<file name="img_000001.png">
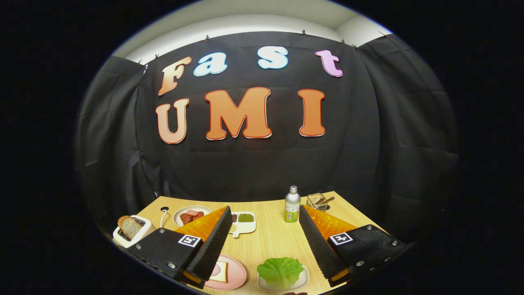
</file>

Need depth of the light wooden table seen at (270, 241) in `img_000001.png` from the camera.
0.378 m
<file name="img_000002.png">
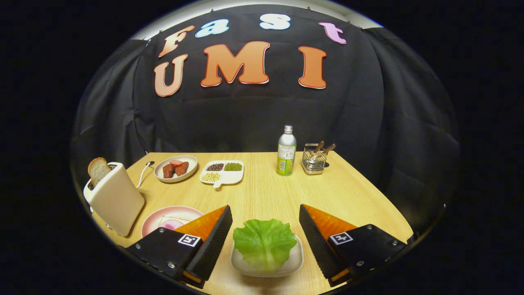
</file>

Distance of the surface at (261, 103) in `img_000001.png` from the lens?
0.660 m
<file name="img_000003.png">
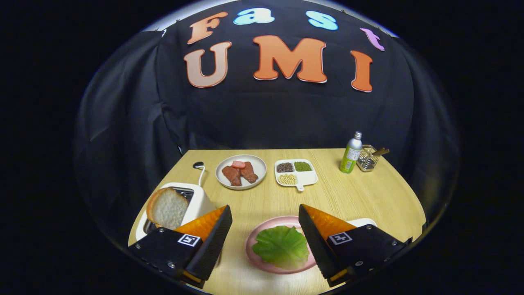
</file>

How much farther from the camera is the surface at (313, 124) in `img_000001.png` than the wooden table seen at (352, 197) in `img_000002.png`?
0.365 m
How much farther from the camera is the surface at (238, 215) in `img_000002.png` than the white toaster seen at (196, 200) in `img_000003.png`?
0.088 m
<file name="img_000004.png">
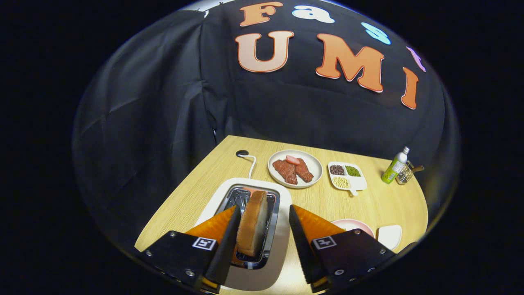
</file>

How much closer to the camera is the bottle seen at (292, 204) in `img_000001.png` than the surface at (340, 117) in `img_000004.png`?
0.136 m
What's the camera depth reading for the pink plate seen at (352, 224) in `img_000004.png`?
0.251 m
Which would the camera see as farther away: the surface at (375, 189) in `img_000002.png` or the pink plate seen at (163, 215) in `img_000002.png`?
the surface at (375, 189) in `img_000002.png`
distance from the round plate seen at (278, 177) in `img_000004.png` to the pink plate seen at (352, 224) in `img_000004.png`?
0.294 m
